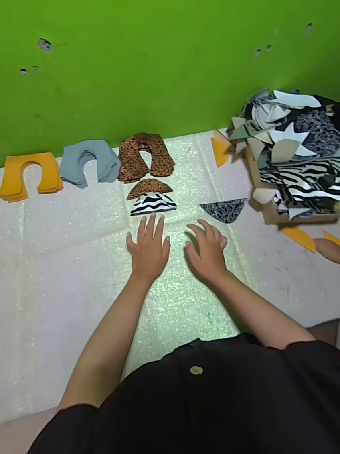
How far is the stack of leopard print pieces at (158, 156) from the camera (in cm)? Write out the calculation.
Edge pixels: (119, 159), (172, 159)
True size ~ 16.3 cm
Size in the image = 172 - 119 = 53 px
Focal length ~ 240 px
Distance = focal length * true size / size in the image = 240 * 16.3 / 53 = 73.8 cm
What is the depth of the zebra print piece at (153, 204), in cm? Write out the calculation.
Edge pixels: (130, 211), (176, 204)
True size ~ 13.2 cm
Size in the image = sqrt((176 - 130)**2 + (211 - 204)**2) = 47 px
Distance = focal length * true size / size in the image = 240 * 13.2 / 47 = 67.4 cm
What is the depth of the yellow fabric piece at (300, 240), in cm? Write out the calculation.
Edge pixels: (281, 227), (316, 252)
True size ~ 11.9 cm
Size in the image = sqrt((316 - 281)**2 + (252 - 227)**2) = 43 px
Distance = focal length * true size / size in the image = 240 * 11.9 / 43 = 66.4 cm
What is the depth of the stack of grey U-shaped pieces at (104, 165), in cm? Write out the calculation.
Edge pixels: (60, 164), (120, 163)
True size ~ 18.0 cm
Size in the image = sqrt((120 - 60)**2 + (164 - 163)**2) = 60 px
Distance = focal length * true size / size in the image = 240 * 18.0 / 60 = 72.0 cm
